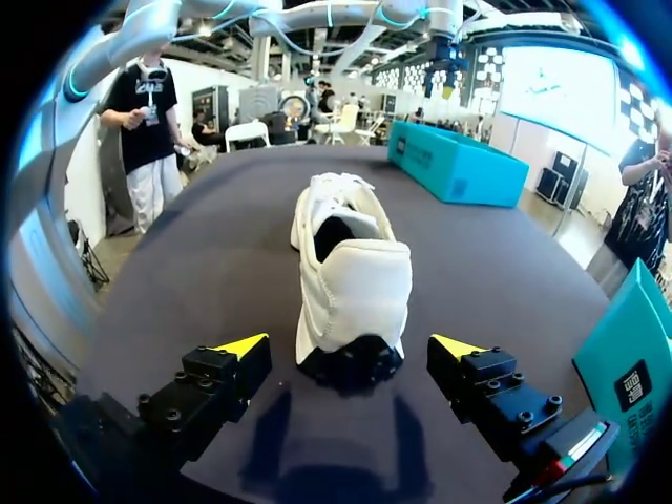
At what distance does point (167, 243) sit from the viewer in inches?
11.02

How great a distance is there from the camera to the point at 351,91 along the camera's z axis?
5.095 m

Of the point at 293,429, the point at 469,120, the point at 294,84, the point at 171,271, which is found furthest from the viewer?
the point at 469,120

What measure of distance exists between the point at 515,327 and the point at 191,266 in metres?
0.428

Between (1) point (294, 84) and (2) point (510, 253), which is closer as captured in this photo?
(2) point (510, 253)

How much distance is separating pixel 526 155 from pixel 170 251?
5.783m

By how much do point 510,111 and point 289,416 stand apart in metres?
1.939

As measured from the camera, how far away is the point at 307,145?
32.39 inches

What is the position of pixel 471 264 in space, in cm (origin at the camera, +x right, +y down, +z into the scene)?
(18.1, 0.9, 29.6)

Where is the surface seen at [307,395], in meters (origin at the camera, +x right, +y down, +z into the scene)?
(-0.035, 0.109, 0.150)

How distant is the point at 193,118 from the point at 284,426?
4712mm

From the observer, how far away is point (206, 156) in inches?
118.67

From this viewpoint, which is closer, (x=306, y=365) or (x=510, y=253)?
(x=306, y=365)

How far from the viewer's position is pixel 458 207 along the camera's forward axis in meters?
0.450

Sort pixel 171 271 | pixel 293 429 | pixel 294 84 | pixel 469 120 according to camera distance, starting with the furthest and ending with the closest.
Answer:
pixel 469 120 > pixel 294 84 > pixel 171 271 > pixel 293 429

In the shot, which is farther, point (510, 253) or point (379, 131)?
point (379, 131)

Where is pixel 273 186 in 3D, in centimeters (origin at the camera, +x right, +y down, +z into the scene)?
(-17.4, -16.2, 45.8)

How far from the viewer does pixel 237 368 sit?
0.077 metres

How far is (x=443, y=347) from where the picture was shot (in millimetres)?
77

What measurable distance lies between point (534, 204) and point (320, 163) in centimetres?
457.2

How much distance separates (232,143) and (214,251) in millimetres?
2452

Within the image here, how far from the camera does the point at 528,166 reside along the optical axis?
42.7 centimetres

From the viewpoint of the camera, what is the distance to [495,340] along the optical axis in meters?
0.194
